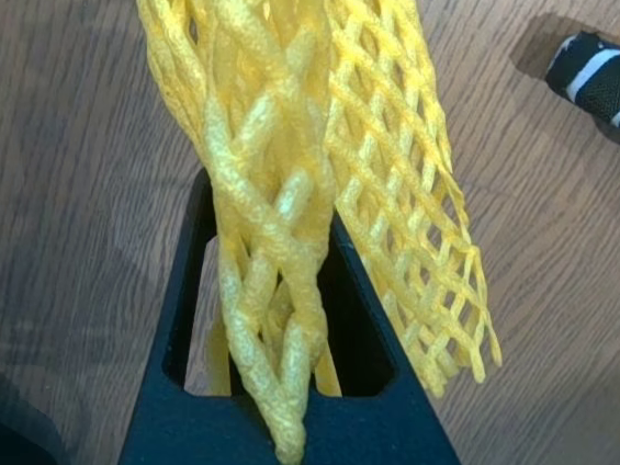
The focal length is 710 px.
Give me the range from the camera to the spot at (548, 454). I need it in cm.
57.6 centimeters
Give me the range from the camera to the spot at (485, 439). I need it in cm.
56.2 centimeters
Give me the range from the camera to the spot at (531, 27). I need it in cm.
41.0 centimeters
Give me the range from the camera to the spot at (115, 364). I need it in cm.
50.1 centimeters
